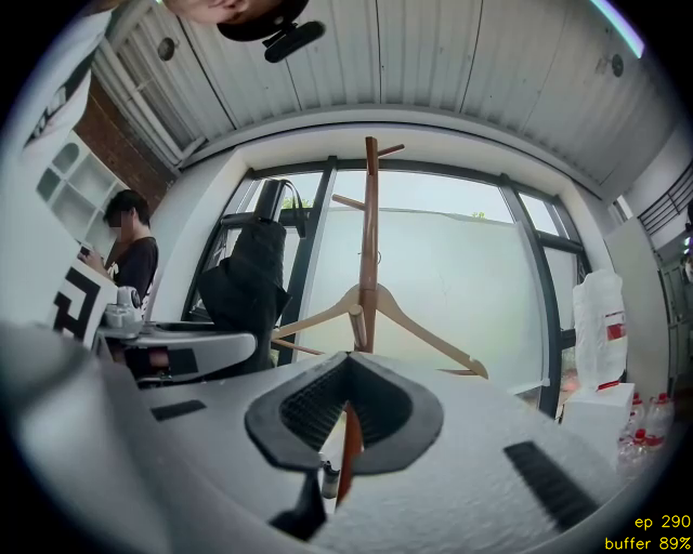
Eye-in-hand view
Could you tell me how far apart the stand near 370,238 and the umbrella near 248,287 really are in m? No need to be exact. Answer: 0.23 m.
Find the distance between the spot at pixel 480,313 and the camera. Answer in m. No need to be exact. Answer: 0.80 m.
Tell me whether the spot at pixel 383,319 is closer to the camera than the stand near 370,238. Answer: No.
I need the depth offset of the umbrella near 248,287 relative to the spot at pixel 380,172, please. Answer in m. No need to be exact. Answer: -1.20 m.
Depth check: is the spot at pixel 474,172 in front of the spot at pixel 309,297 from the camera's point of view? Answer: No.
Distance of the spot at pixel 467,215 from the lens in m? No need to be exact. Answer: 1.04 m.
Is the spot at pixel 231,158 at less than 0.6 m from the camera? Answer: No.
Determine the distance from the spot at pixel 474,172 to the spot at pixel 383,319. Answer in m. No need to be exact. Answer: 1.64 m.
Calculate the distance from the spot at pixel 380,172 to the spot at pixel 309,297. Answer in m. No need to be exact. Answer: 1.25 m.
